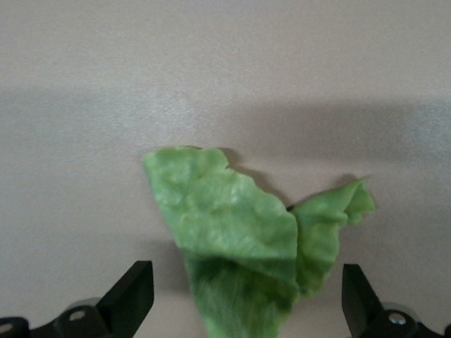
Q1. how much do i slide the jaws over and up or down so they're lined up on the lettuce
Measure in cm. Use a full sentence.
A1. The lateral and vertical move bringing the gripper in line with the lettuce is 0.4 cm right and 1.5 cm up.

